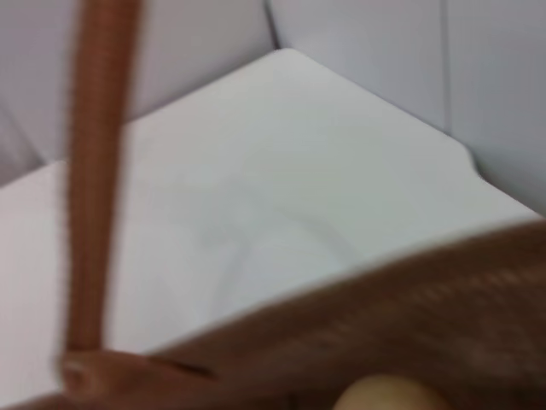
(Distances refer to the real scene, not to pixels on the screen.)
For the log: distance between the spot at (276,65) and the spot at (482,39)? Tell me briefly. I get 366 mm.
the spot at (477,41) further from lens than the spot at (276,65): No.
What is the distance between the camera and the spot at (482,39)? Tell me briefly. Close to 390 mm.
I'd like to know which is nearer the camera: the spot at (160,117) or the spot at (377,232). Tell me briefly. The spot at (377,232) is closest.
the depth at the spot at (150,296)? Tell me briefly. I'd say 444 mm.
